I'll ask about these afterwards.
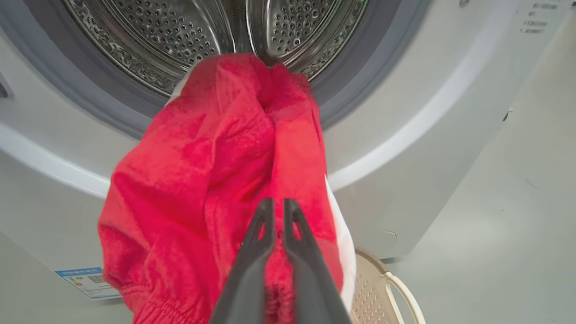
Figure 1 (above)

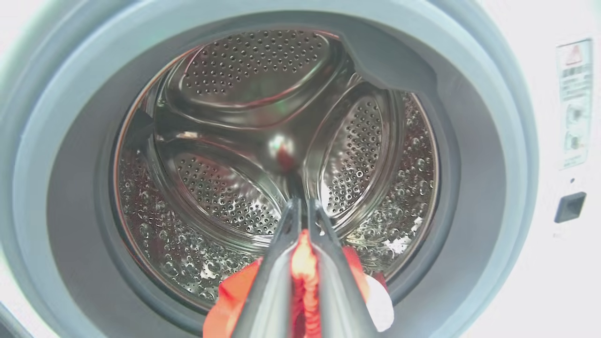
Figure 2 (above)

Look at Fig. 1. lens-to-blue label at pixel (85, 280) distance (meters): 0.36
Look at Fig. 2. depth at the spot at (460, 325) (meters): 0.15
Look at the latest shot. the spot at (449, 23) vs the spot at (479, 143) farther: spot at (479, 143)
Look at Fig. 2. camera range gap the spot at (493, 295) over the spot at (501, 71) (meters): 0.04
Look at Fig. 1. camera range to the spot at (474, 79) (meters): 0.23
